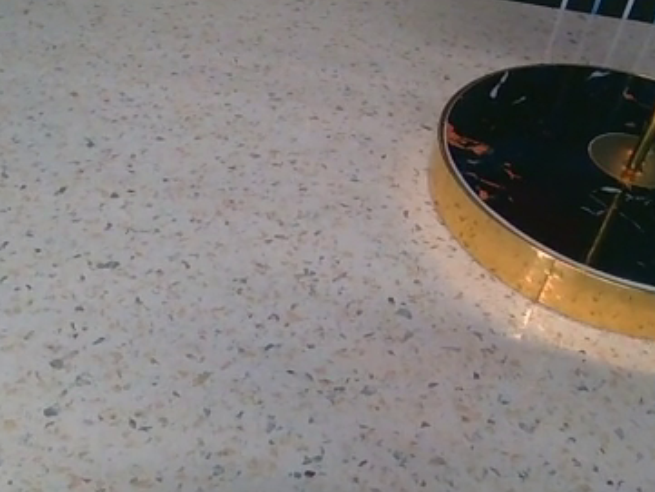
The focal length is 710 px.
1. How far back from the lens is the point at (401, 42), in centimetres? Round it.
39 cm
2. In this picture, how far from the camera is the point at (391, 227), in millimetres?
269 mm
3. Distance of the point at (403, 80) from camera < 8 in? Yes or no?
no
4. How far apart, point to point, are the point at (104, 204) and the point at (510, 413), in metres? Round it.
0.16 m
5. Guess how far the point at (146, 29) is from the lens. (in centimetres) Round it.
37 cm
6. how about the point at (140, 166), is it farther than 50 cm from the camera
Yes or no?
no
